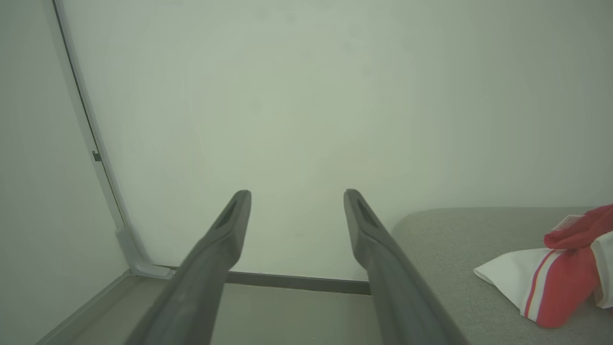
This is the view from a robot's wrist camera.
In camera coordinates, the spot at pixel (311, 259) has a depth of 70 centimeters.
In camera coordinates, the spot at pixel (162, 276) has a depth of 76 centimeters.
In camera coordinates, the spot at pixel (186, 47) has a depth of 54 centimeters.
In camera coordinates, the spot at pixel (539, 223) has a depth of 39 centimeters.
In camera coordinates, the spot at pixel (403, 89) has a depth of 49 centimeters.
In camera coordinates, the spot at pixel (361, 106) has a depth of 52 centimeters.
